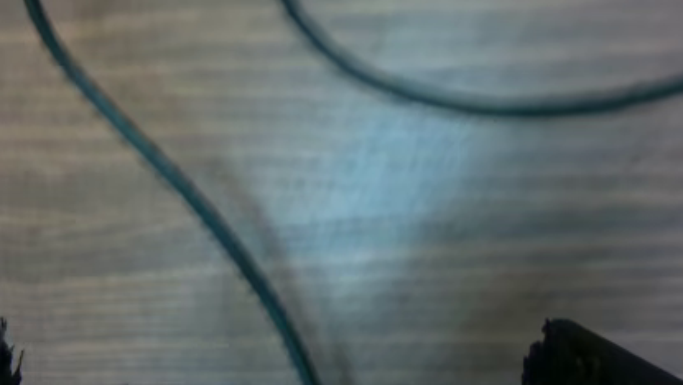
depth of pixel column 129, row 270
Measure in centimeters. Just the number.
16.9
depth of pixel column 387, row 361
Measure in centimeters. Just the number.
15.7
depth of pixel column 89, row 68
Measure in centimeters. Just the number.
17.5
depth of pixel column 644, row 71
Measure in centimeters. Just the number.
15.0
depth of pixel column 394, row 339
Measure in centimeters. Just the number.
15.7
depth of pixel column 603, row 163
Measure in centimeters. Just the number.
15.1
